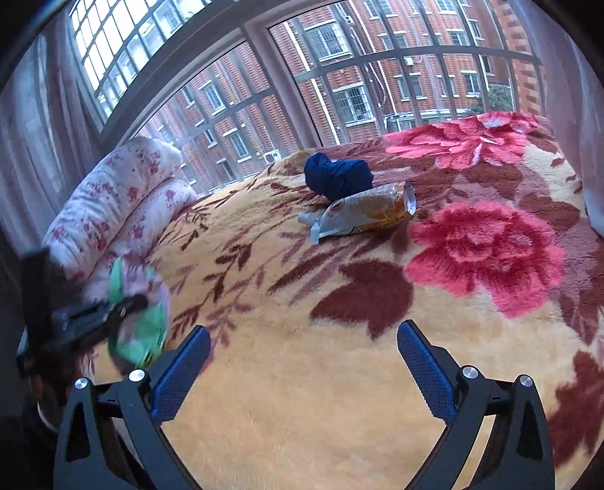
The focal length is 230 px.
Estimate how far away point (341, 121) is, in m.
0.568
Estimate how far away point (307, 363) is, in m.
0.199
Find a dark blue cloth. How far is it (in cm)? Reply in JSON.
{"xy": [338, 179], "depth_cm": 30.8}
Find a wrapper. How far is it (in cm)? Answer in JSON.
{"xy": [380, 206], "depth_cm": 24.2}
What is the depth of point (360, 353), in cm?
18.8
